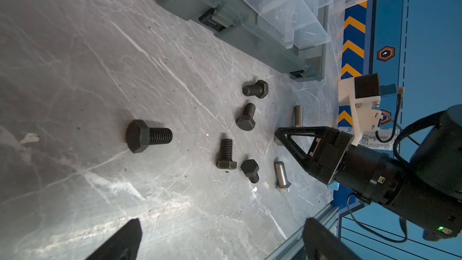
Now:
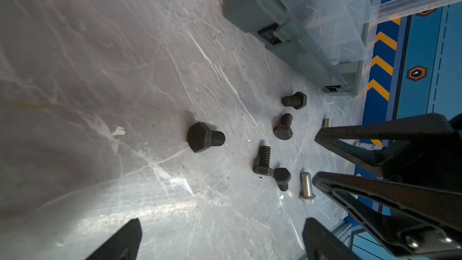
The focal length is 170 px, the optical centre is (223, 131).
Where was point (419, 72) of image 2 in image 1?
[388, 52]
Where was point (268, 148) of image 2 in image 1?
[230, 141]
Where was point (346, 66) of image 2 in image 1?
[313, 51]
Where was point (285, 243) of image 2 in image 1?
[265, 236]
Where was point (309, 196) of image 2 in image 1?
[285, 185]
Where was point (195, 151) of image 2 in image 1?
[133, 152]
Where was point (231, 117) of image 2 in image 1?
[181, 111]
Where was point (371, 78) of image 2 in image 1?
[345, 62]
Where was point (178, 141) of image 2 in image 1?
[115, 143]
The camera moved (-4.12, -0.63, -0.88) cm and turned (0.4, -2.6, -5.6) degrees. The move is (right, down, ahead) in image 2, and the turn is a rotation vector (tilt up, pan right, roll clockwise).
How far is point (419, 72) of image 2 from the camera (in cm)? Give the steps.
Same point in image 1: (388, 52)
Lens distortion: small, but non-square pixels can throw off triangulation
Depth by eye: about 54.4 cm
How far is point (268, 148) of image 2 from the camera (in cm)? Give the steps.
Same point in image 1: (230, 141)
Lens distortion: small
With the camera's turn undone = (230, 141) rotated by (-0.4, 2.6, 5.6) degrees = (237, 143)
Shift in x = 237 - 268 = -31 px
Pixels from centre = 237 - 223 = 14 px
Depth = (focal length * move right - pixels from centre * move ahead) / shift = (170 * (-4.12) - 14 * (-0.88)) / (-31) = (-700.4 - (-12.32)) / (-31) = -688.08 / (-31) = 22.2 cm
